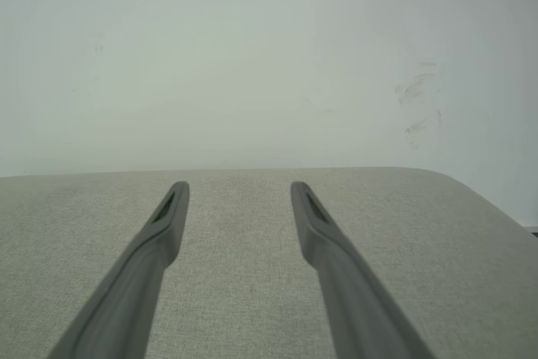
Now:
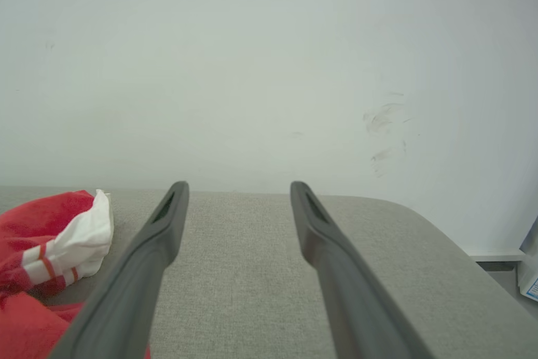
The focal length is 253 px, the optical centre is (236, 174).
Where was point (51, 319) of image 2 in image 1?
hidden
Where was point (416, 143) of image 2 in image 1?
[452, 112]
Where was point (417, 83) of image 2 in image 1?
[450, 51]
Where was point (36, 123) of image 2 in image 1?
[91, 118]
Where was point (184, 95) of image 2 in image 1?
[220, 82]
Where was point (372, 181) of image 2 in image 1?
[407, 154]
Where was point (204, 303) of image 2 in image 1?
[258, 248]
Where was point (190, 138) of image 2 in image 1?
[227, 123]
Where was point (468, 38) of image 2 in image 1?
[501, 1]
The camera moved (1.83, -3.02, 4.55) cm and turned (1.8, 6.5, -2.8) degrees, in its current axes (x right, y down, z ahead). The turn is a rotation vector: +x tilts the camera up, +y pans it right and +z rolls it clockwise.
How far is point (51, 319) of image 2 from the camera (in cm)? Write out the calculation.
In image 1: hidden, so can't triangulate
Depth ≈ 17.7 cm
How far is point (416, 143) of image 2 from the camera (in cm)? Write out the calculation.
In image 1: (452, 112)
Lens distortion: too large to triangulate
Depth ≈ 59.2 cm
